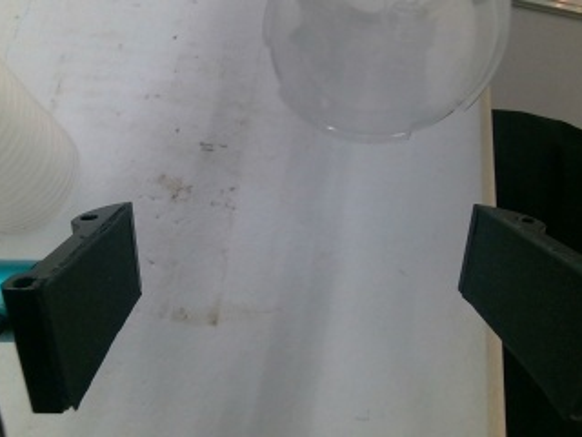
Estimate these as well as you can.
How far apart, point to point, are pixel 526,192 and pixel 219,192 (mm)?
about 310 millimetres
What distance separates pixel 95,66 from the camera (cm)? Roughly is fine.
about 24 centimetres
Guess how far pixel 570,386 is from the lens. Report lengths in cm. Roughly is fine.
about 7 centimetres
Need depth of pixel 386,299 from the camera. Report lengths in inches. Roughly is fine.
about 8 inches
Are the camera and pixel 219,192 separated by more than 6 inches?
yes
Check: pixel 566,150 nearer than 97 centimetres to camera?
yes
